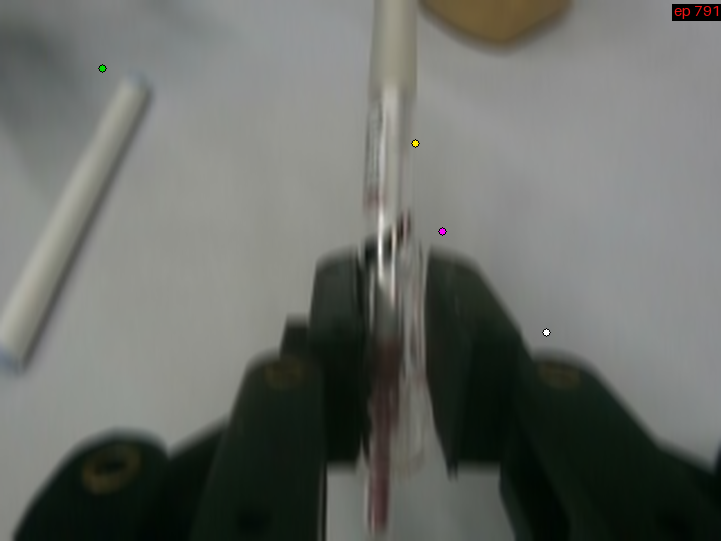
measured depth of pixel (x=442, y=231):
189 millimetres
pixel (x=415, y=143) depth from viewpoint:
214 millimetres
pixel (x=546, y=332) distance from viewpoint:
166 millimetres
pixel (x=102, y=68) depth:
255 millimetres
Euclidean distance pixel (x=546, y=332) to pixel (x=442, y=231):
53 millimetres
